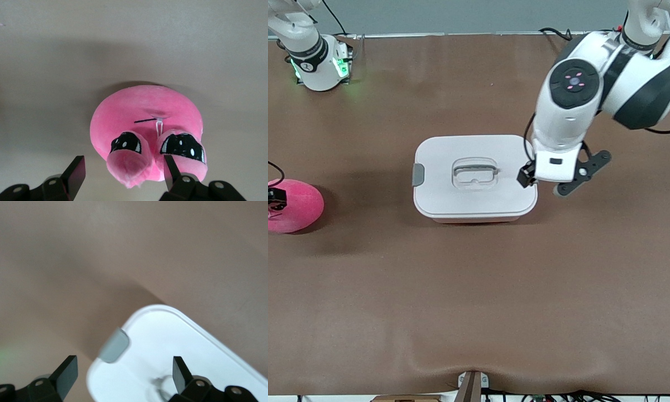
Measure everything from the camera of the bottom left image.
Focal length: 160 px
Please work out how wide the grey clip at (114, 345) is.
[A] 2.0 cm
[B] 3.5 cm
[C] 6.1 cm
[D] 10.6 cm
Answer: B
